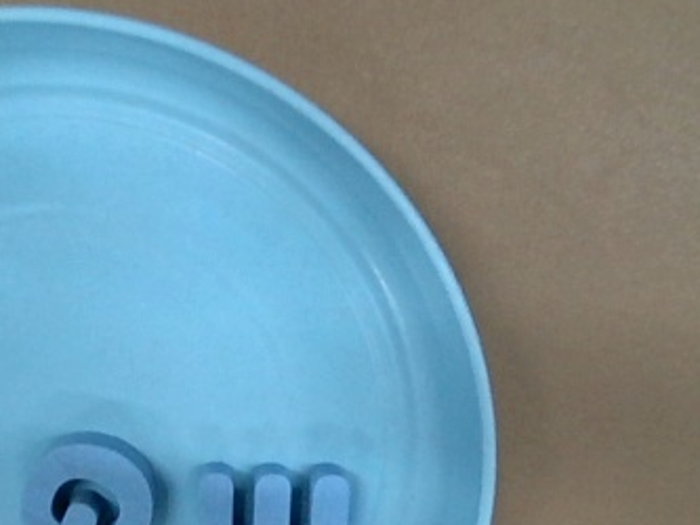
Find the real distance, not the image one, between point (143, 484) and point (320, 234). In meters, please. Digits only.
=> 0.075
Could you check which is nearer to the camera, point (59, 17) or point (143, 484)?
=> point (59, 17)
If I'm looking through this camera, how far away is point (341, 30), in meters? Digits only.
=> 0.194
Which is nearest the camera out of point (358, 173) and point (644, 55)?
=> point (358, 173)
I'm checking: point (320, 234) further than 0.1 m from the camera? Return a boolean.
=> True
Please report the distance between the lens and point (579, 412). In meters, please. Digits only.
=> 0.212
